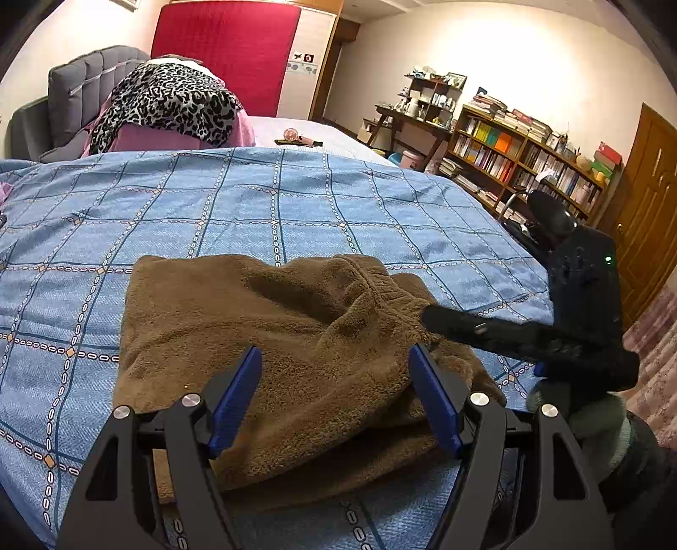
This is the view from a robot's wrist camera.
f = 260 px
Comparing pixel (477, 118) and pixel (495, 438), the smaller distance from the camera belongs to pixel (495, 438).
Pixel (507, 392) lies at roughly 25.6 cm from the camera.
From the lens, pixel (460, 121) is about 213.0 cm away.
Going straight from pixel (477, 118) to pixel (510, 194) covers 90.7 cm.
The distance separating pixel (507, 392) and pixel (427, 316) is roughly 23.1 cm.
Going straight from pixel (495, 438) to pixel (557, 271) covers 19.7 cm.
